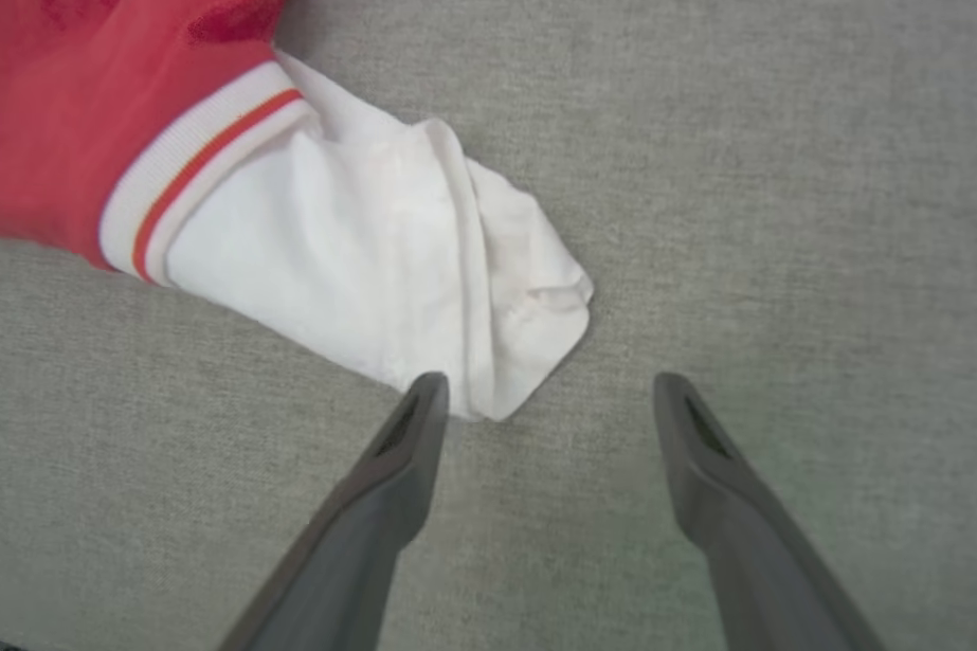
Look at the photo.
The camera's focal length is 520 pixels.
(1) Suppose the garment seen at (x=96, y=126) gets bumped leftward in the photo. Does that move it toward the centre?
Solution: no
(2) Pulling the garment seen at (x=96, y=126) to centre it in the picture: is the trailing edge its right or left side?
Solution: left
